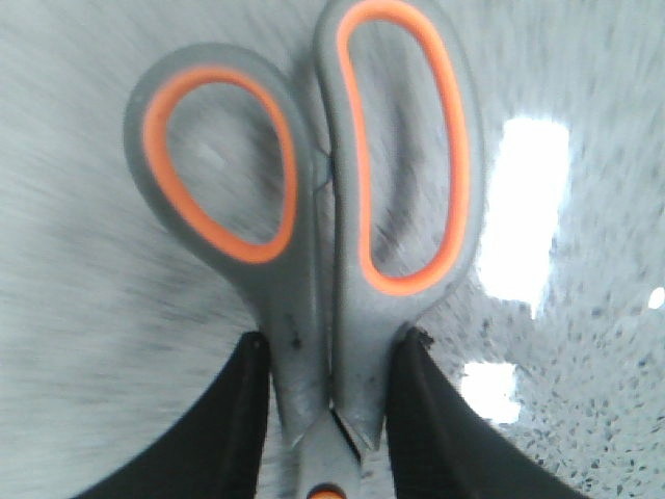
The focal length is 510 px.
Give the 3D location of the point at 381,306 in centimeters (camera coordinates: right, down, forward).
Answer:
(1.1, 1.7, 11.1)

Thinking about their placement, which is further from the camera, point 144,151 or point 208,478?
point 144,151

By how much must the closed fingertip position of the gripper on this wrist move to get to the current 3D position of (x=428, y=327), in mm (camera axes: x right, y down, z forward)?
(33, 1, 58)

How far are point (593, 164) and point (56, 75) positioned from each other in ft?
0.60

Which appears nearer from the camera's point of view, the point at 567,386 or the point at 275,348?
the point at 275,348

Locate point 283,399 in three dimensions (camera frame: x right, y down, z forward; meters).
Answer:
(-0.011, 0.038, 0.113)

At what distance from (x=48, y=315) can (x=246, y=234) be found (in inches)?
3.17

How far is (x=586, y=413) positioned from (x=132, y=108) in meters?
0.17

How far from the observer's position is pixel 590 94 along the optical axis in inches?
6.43

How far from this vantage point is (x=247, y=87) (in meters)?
0.12

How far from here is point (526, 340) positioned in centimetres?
17.1

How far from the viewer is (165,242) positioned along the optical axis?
182mm

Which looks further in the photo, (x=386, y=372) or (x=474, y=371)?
(x=474, y=371)

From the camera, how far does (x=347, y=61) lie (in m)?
0.12

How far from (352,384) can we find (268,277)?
3.0 cm

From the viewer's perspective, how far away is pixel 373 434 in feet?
0.38

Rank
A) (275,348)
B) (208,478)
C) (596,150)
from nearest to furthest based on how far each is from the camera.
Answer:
(208,478) → (275,348) → (596,150)

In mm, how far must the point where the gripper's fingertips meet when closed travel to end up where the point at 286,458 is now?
87

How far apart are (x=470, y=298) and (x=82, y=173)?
142 millimetres

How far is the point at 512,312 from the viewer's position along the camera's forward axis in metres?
0.17

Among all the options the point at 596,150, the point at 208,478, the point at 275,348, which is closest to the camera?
the point at 208,478

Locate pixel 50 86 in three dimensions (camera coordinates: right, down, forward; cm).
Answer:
(-9.9, -5.0, 18.1)

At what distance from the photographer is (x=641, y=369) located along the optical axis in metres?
0.17

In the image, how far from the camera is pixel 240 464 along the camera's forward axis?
0.246 feet

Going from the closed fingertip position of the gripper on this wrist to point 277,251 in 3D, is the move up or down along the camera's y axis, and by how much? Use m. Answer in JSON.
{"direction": "up", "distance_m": 0.028}

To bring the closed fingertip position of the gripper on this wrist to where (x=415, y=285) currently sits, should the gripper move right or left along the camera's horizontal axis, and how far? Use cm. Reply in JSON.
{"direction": "right", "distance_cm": 1.8}

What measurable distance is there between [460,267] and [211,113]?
0.10m
